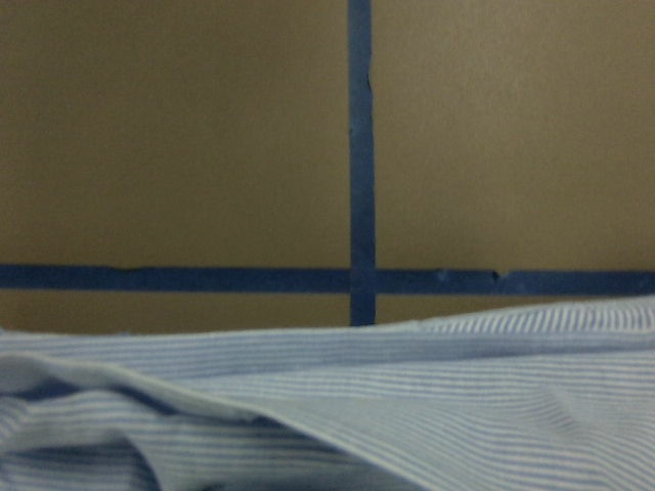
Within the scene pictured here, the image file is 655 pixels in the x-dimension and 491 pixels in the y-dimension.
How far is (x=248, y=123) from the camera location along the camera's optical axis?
193 mm

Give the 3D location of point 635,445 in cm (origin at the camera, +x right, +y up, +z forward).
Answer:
(10.3, -6.8, 15.8)

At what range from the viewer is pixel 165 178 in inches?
7.50

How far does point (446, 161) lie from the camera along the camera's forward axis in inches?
7.45

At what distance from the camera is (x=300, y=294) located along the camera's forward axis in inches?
7.25

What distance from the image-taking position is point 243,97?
0.636 ft

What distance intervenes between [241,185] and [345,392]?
89 millimetres

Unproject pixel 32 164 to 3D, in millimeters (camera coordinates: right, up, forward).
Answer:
(-121, 33, 193)

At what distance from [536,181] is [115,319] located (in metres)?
0.174

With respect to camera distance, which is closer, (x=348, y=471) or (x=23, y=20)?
(x=348, y=471)

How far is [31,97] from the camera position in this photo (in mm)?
196

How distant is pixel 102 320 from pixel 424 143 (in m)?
0.145

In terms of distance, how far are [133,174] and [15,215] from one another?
50 mm

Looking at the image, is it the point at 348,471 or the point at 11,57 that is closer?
the point at 348,471

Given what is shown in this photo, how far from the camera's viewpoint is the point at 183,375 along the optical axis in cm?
16.5

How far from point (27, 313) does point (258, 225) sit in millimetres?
97

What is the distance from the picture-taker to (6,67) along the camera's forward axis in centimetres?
19.8

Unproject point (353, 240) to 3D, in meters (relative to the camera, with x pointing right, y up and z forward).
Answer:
(0.010, 0.001, 0.186)

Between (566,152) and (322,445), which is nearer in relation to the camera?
(322,445)

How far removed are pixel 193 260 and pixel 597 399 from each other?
0.511ft

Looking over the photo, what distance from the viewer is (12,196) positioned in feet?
0.627
